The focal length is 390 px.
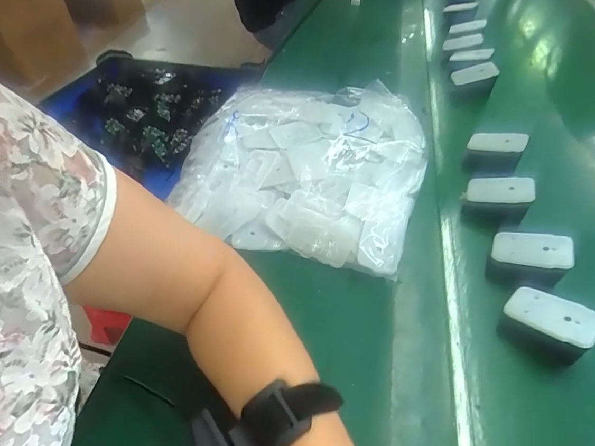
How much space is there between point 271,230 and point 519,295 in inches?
9.78

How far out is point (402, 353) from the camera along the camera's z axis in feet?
1.114

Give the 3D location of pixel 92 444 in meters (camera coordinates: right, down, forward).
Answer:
(-0.163, 0.176, 0.308)

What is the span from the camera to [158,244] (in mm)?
256

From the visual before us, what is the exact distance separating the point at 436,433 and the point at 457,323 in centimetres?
10.8

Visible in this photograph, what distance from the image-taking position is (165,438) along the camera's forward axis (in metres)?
0.304

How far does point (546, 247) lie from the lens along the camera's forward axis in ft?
1.217

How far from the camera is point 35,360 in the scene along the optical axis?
173 millimetres

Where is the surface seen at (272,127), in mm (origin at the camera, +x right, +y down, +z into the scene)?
(-34, -131, 529)

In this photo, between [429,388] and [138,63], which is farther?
[138,63]

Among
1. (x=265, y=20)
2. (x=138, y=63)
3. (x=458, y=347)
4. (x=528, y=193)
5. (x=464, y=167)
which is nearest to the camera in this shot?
(x=458, y=347)

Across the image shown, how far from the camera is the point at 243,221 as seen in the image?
0.431 meters

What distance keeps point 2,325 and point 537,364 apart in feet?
1.285

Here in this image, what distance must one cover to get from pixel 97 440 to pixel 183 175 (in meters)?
0.295

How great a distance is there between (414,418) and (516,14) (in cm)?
261.3

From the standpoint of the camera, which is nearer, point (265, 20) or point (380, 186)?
point (380, 186)

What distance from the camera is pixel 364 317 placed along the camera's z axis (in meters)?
0.358

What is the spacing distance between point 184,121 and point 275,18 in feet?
1.527

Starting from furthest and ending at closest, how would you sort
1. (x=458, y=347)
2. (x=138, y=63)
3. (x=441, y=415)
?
(x=138, y=63) → (x=458, y=347) → (x=441, y=415)

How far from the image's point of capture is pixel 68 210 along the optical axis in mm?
198

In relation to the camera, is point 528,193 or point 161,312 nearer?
point 161,312

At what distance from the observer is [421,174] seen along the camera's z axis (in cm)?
46.7

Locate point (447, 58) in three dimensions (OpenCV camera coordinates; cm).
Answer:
(26.8, -29.3, 69.2)
